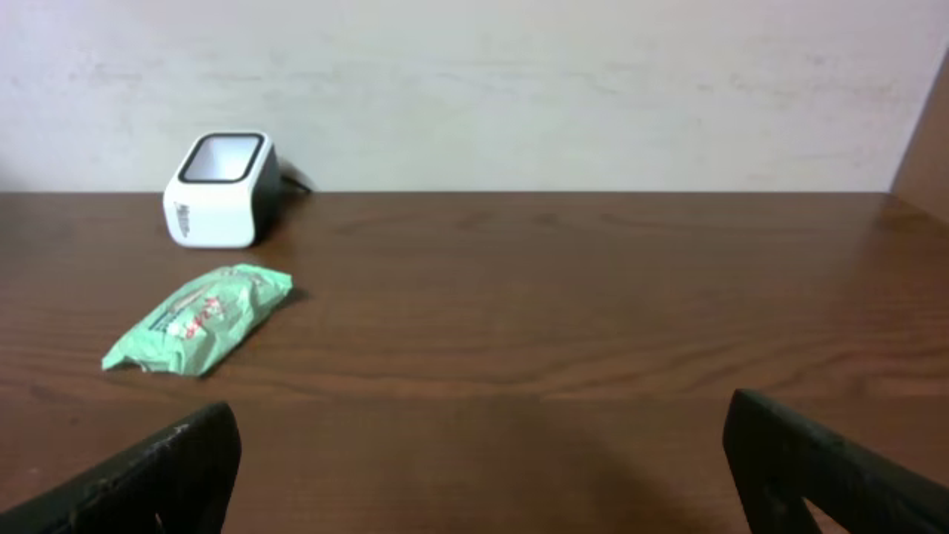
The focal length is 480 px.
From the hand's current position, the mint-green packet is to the left.
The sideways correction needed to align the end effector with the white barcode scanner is 240 mm to the left.
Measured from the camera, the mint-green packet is 326 mm away.
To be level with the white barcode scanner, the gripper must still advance 374 mm.
